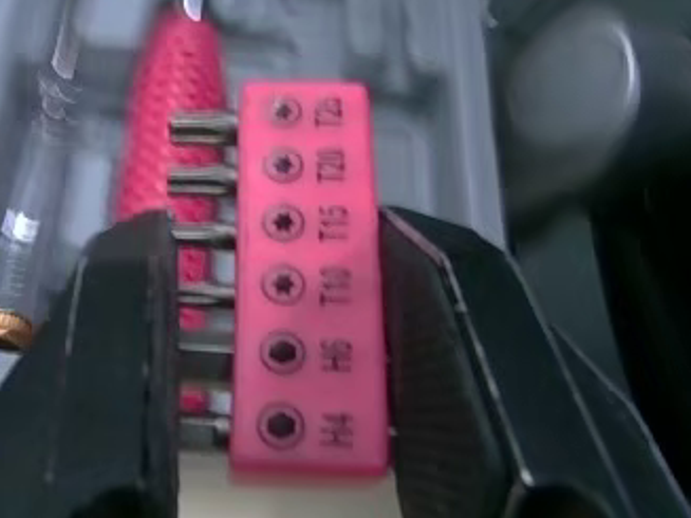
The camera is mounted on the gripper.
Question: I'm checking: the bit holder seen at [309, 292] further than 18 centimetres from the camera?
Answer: nope

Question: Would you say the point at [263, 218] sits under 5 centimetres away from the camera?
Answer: nope

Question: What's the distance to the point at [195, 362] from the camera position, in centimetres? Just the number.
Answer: 8.6

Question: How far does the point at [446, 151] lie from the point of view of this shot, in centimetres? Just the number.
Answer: 20.5

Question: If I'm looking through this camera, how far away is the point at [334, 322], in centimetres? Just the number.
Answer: 8.5

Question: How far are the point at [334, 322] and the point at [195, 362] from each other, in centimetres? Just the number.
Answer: 1.5

